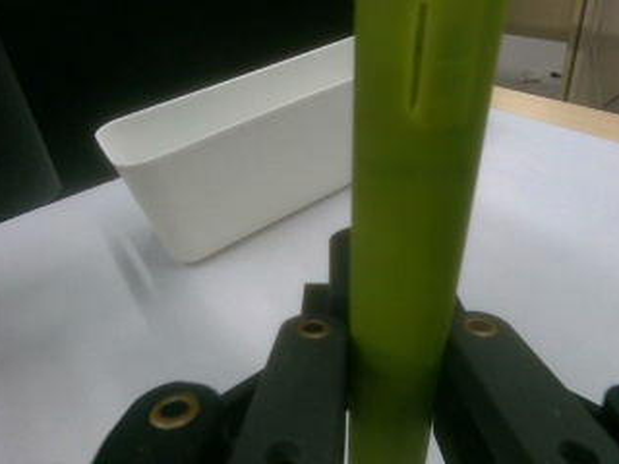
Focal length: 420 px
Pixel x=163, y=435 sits 54 millimeters from the camera.
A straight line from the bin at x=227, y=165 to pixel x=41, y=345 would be 172 millimeters long.
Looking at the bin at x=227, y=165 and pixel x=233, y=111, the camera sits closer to the bin at x=227, y=165.
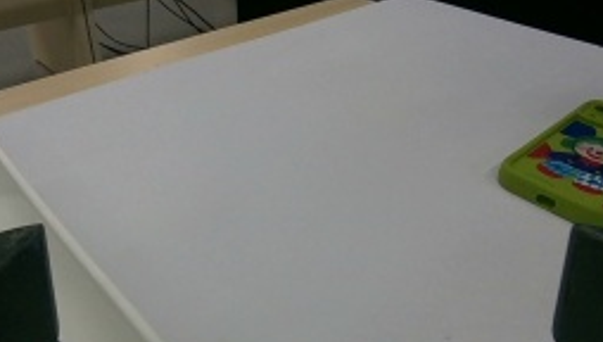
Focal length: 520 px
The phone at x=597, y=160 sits 362 millimeters from the camera.
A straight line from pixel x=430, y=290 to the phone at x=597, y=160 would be 176 millimeters long.
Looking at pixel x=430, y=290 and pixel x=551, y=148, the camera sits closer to pixel x=430, y=290.
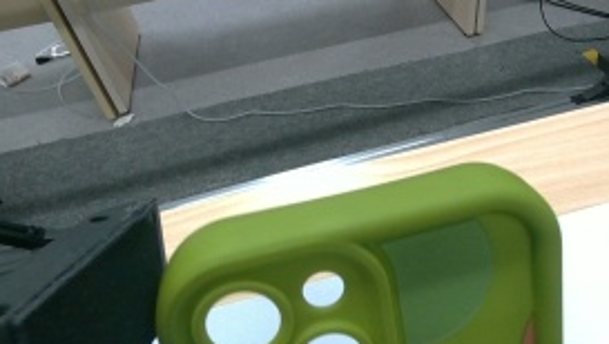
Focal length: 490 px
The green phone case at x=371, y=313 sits 87 millimeters from the camera.
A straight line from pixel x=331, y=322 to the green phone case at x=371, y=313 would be 8 millimeters long.
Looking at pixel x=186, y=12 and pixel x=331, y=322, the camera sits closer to pixel x=331, y=322.
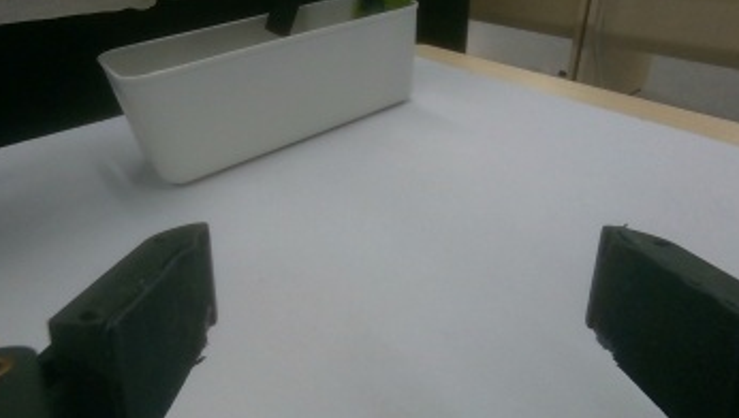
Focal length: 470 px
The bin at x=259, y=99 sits 372 millimeters from the camera.
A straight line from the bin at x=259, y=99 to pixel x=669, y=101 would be 2164 millimeters long.
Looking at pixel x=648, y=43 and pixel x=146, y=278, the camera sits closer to pixel x=146, y=278.
